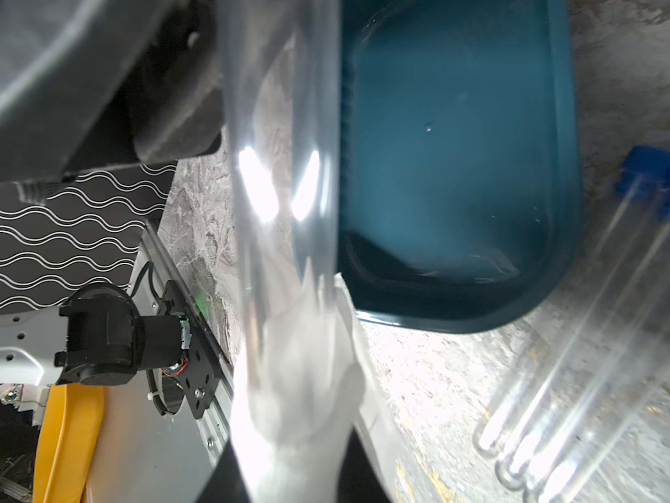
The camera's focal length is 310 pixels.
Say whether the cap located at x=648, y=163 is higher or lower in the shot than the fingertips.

higher

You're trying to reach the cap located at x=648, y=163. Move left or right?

right

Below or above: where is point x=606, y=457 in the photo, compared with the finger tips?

below

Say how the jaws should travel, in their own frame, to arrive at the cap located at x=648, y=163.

6.0 in right, 1.8 in up, 2.8 in forward

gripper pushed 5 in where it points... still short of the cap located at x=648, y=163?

no

